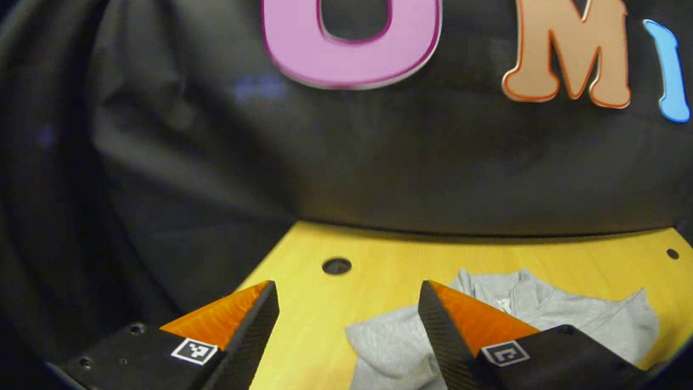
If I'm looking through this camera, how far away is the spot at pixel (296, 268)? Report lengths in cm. 45 centimetres from the camera.
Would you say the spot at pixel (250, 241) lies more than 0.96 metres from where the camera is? No
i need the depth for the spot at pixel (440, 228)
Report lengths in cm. Somewhere near 47 centimetres.
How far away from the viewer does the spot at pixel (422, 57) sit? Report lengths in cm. 29 centimetres or so.
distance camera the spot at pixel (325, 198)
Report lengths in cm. Its depth is about 46 centimetres.
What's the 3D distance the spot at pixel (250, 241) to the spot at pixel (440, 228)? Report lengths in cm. Somewhere around 37 centimetres.
